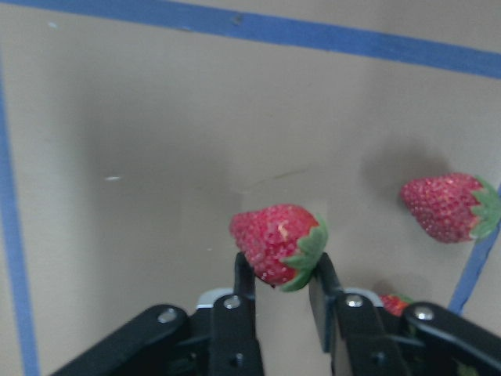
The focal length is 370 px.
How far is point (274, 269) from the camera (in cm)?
13.5
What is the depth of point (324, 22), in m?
0.146
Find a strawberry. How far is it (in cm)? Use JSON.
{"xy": [280, 239], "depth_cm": 13.6}
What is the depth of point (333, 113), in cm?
16.0
